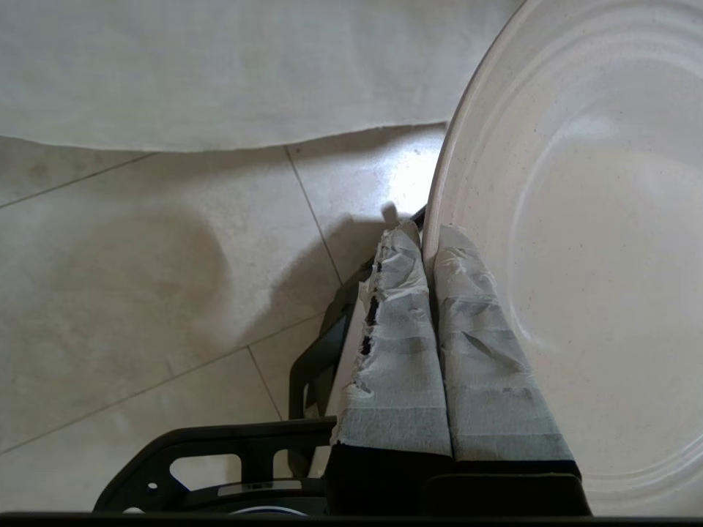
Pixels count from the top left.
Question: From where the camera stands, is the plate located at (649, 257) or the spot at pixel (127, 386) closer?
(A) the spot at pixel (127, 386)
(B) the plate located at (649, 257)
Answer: B

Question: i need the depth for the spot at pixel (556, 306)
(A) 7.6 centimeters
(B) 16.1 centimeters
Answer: B

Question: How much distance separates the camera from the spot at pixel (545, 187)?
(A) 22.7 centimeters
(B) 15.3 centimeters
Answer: B

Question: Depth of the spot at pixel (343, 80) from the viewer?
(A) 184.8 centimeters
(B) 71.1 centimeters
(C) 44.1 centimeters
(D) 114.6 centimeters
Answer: C

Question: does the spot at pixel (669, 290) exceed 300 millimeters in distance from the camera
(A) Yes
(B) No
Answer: B

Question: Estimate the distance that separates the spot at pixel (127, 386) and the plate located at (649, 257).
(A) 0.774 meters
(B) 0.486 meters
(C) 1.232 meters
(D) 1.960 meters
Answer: A

